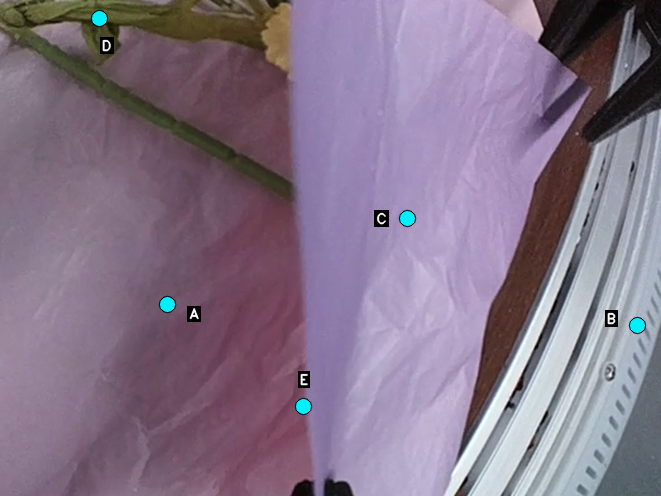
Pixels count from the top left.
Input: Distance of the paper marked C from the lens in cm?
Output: ~14.1 centimeters
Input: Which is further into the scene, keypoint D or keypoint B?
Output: keypoint B
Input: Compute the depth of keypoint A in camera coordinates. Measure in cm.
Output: ~12.0 centimeters
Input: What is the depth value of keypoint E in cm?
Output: ~13.4 centimeters
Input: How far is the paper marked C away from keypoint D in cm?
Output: ~11.5 centimeters
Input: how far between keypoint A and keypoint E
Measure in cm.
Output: ~5.6 centimeters
